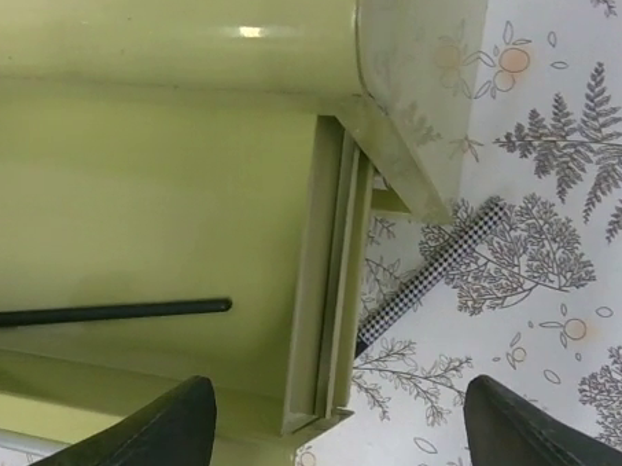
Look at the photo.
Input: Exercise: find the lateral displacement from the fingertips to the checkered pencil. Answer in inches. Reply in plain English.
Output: 2.2 inches to the right to line up with the checkered pencil.
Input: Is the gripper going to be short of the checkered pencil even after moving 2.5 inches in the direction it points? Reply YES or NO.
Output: YES
